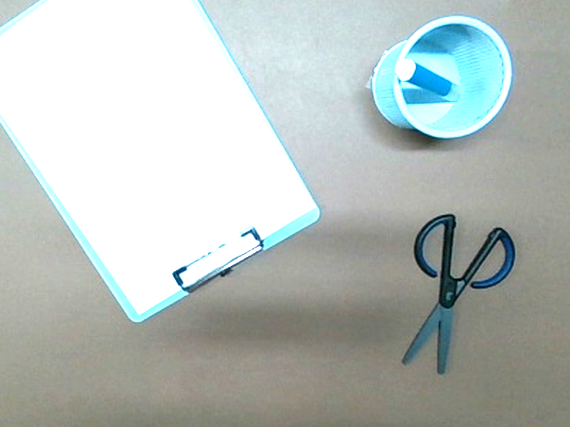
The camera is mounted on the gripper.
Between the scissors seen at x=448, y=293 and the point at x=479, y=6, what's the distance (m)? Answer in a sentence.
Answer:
A straight line from the scissors seen at x=448, y=293 to the point at x=479, y=6 would be 0.269 metres long.
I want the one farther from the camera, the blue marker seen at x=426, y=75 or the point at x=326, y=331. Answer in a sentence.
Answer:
Comparing the blue marker seen at x=426, y=75 with the point at x=326, y=331, the object at greater depth is the point at x=326, y=331.
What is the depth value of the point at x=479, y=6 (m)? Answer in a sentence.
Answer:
From the lens, the point at x=479, y=6 is about 0.528 metres away.
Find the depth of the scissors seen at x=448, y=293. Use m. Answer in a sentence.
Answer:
In this image, the depth of the scissors seen at x=448, y=293 is roughly 0.561 metres.
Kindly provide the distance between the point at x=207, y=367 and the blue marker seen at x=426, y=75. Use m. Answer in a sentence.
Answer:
Going straight from the point at x=207, y=367 to the blue marker seen at x=426, y=75 covers 0.350 metres.
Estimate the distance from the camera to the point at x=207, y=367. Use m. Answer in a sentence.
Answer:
Relative to the camera, the point at x=207, y=367 sits at a depth of 0.571 metres.
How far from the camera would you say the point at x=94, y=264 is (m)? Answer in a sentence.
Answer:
The point at x=94, y=264 lies at roughly 0.552 metres from the camera.
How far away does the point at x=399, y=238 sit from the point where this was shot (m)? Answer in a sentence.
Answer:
The point at x=399, y=238 is at a depth of 0.556 metres.
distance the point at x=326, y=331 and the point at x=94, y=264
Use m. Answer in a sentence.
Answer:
Measured in 3D, the distance from the point at x=326, y=331 to the point at x=94, y=264 is 0.245 metres.
